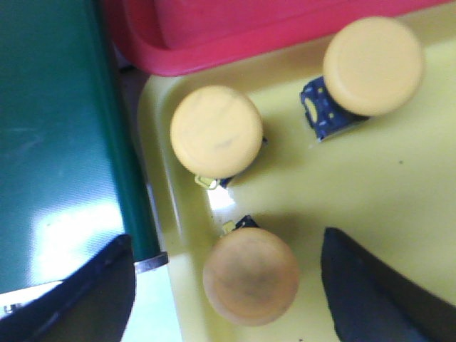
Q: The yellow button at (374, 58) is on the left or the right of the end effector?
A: To bring the tool in line with the yellow button at (374, 58), nudge it right.
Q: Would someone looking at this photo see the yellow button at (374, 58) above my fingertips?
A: Yes.
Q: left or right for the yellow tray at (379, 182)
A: To bring the tool in line with the yellow tray, nudge it right.
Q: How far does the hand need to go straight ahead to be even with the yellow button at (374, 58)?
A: Depth-wise, along the approach, the yellow button at (374, 58) lies in front of the fingers by 4.7 cm.
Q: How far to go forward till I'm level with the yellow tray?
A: Depth-wise, along the approach, the yellow tray lies in front of the fingers by 9.4 cm.
